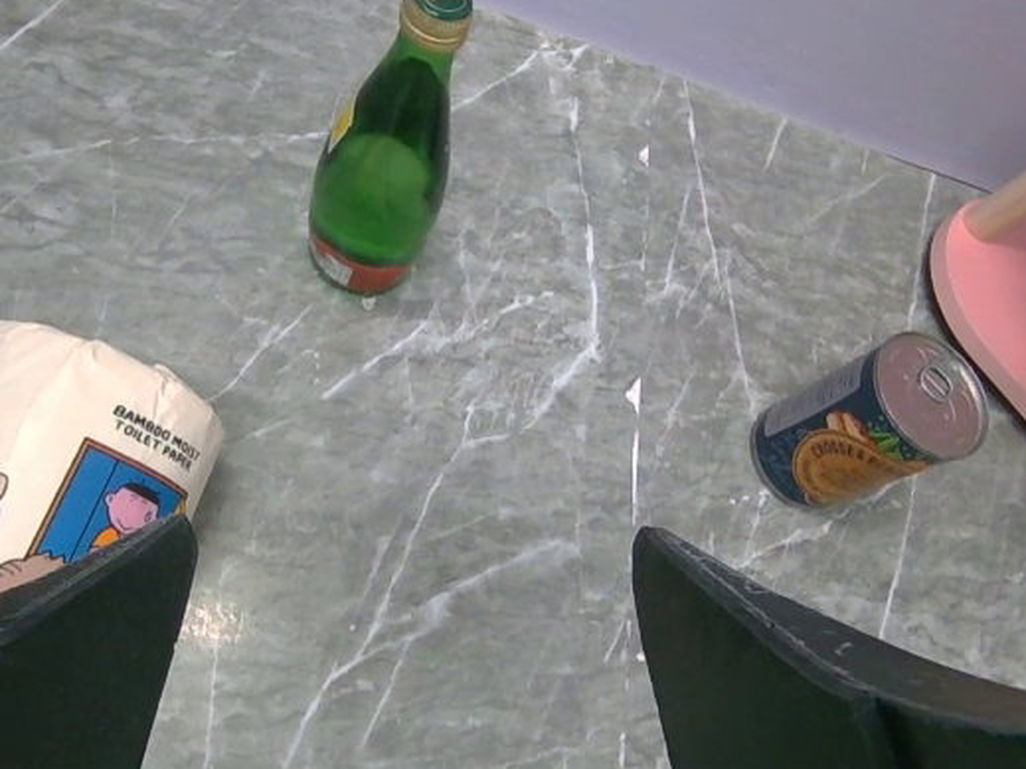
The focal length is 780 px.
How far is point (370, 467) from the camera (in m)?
0.42
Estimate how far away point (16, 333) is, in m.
0.29
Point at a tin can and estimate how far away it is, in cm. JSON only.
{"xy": [902, 410], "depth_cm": 40.5}
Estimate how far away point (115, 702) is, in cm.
11.6
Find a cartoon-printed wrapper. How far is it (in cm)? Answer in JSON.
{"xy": [44, 443], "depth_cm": 27.8}
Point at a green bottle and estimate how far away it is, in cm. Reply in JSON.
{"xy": [378, 186], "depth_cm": 37.3}
